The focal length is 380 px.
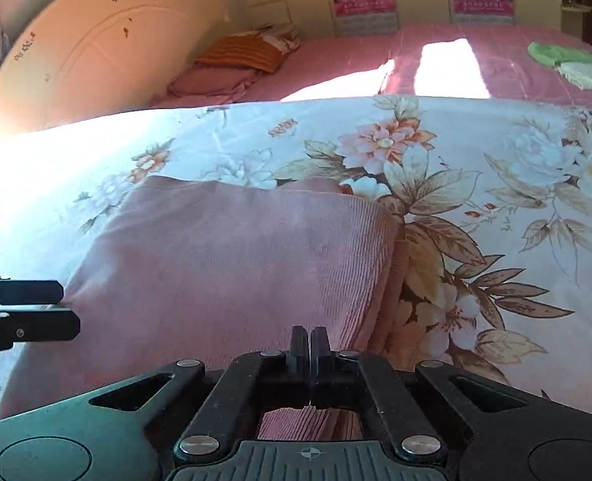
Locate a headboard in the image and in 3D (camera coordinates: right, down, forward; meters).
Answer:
(99, 43), at (-0.746, -0.740, 1.138)

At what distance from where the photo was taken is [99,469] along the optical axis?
47 millimetres

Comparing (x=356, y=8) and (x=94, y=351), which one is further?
(x=356, y=8)

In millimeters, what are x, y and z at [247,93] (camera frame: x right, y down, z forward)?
(-196, -582, 1408)

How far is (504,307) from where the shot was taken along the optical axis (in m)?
0.19

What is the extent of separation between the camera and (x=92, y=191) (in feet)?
1.40

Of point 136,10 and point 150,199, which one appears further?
point 136,10

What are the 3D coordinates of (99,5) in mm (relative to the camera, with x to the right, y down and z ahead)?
(-759, -895, 1092)

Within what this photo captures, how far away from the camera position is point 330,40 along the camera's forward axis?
180.4cm

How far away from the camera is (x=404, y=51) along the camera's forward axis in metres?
1.32

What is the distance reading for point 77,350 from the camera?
0.670 feet

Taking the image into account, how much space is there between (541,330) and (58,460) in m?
0.22

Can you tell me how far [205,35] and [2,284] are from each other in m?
1.93

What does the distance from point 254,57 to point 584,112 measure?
1.50 m

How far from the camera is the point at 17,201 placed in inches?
18.98

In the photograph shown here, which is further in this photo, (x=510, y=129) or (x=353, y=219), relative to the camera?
(x=510, y=129)

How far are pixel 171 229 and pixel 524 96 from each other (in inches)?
39.77

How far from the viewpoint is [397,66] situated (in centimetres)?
120.5
